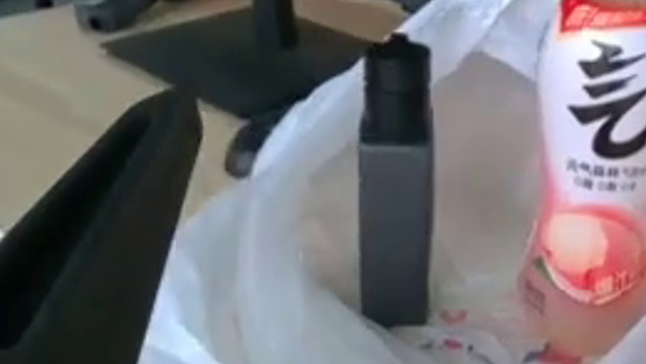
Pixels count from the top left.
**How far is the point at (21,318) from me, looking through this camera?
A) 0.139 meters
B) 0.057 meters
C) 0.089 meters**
C

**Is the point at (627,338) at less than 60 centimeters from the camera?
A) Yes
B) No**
A

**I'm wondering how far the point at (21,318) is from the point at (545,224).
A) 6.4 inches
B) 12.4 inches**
B

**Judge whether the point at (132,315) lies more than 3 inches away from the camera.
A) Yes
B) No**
A

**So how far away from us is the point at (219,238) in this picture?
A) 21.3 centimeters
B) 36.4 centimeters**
B

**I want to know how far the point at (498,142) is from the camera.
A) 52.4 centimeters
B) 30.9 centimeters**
A

